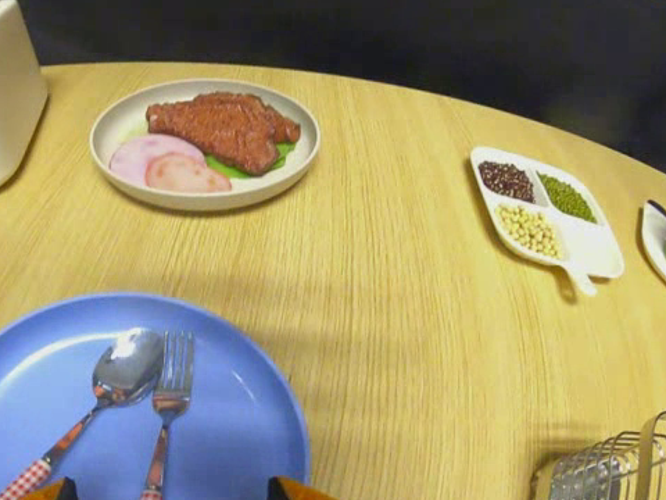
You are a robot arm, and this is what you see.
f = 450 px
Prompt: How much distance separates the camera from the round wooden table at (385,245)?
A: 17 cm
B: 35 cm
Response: B

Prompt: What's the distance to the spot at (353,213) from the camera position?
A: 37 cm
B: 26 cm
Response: A

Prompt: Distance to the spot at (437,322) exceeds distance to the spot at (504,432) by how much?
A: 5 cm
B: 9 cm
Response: A

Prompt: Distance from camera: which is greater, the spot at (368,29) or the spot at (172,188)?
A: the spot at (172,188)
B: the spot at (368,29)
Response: B

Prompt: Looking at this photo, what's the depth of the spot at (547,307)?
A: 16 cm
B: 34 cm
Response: B

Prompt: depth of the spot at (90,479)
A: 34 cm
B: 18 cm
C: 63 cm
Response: B

